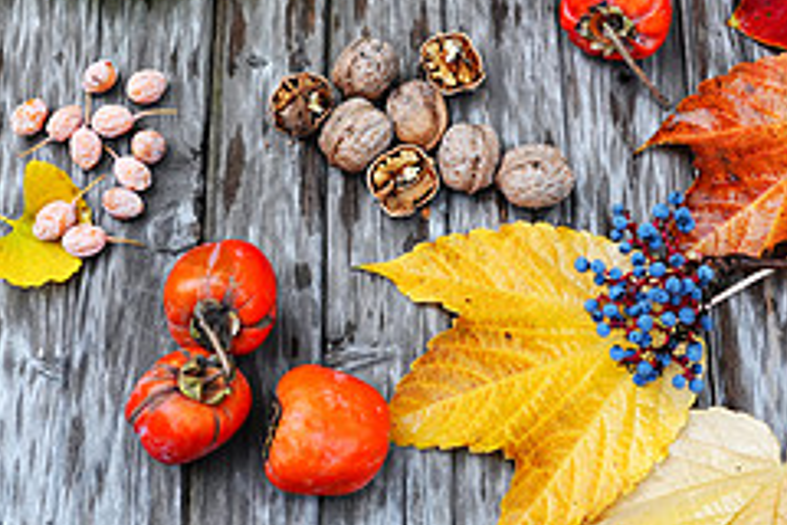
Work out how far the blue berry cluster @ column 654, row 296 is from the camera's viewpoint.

The blue berry cluster @ column 654, row 296 appears at a camera distance of 66.9 cm.

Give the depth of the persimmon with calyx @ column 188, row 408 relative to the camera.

The picture puts the persimmon with calyx @ column 188, row 408 at a depth of 66.5 cm.

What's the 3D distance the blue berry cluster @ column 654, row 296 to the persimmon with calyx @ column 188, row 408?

Measured in 3D, the distance from the blue berry cluster @ column 654, row 296 to the persimmon with calyx @ column 188, row 408 is 21.4 cm.

